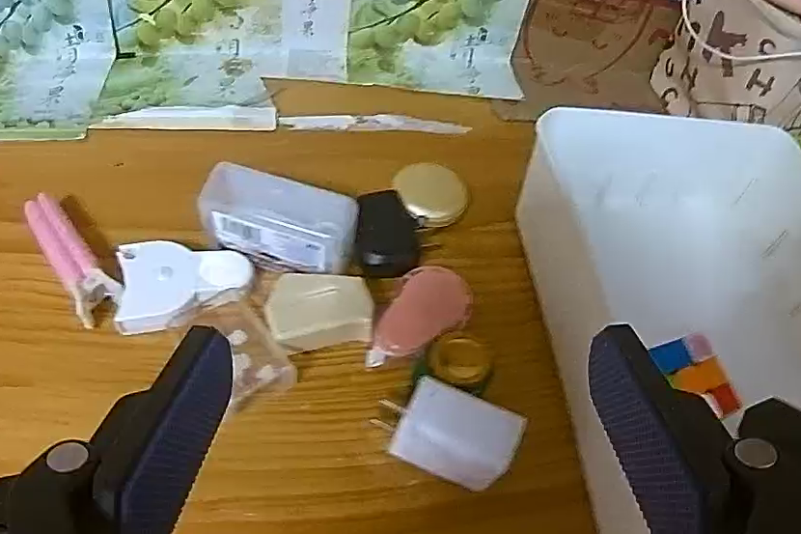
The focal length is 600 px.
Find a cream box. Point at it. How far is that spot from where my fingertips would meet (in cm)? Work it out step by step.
Where the fingertips would meet: at (403, 333), depth ≈ 13.1 cm
Cream box: at (319, 312), depth ≈ 32.0 cm
Ahead = object depth - fingertip depth = 32.0 - 13.1 = 18.9 cm
Right of the fingertips ≈ -4.6 cm
Down from the fingertips ≈ 3.9 cm
Straight-line distance = √(ahead² + right² + down²) = √(18.9² + (-4.6)² + 3.9²) = 19.8 cm
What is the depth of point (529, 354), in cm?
34.5
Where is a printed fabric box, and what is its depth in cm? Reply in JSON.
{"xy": [761, 56], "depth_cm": 39.9}
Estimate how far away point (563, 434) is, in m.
0.311
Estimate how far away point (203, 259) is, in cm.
33.6
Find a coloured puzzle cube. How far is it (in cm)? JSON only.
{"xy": [694, 372], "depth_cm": 28.5}
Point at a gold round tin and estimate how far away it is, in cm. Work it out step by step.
Location: (430, 194)
Opposite edges: (410, 164), (457, 221)
Apparent size = √((457 - 410)² + (221 - 164)²) = 74 px
Physical size ≈ 5.3 cm
Depth = focal length · physical size / apparent size = 600 · 5.3 / 74 = 43.0 cm
